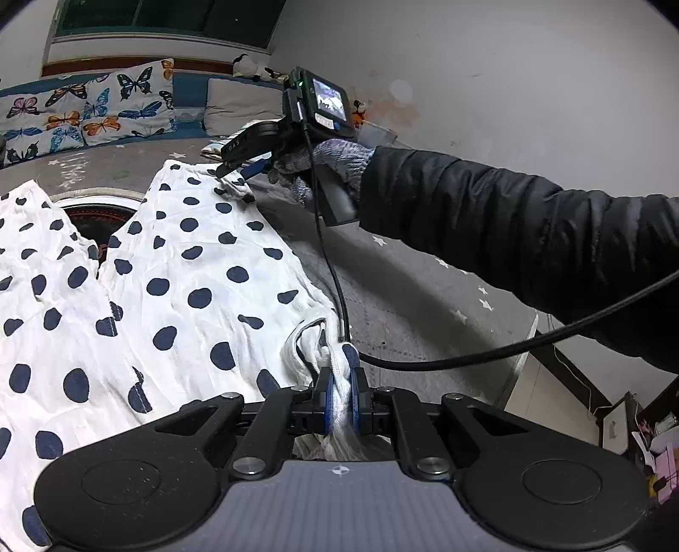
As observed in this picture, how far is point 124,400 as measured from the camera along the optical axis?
146mm

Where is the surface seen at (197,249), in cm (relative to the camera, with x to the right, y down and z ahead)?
(-13.8, -4.7, 27.6)

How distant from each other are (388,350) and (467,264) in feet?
0.355

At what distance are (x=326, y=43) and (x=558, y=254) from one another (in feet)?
8.454

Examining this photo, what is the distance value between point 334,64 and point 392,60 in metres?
0.513

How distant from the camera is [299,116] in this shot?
0.270 meters

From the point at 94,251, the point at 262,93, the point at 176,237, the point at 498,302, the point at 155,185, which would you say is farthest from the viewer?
the point at 262,93

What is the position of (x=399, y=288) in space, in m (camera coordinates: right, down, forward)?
(0.065, -0.011, 0.356)

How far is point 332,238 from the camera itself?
0.390 metres

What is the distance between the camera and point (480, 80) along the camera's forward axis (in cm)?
135.5

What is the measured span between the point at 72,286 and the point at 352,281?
0.269m

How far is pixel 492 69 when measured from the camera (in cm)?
127.6

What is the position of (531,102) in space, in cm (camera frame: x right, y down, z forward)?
(102.0, -105.4, 122.0)

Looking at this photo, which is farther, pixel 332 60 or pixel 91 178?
pixel 332 60

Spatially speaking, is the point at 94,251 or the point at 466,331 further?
the point at 466,331

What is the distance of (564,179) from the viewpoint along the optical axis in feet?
4.161

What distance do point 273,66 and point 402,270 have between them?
2865 mm

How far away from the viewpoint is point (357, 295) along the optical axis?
1.042 ft

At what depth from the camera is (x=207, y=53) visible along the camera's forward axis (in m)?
1.804

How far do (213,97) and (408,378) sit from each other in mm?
2062

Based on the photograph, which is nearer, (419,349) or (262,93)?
(419,349)

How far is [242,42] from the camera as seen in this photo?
2023 millimetres

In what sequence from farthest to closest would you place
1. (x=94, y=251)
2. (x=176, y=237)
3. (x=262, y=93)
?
1. (x=262, y=93)
2. (x=176, y=237)
3. (x=94, y=251)
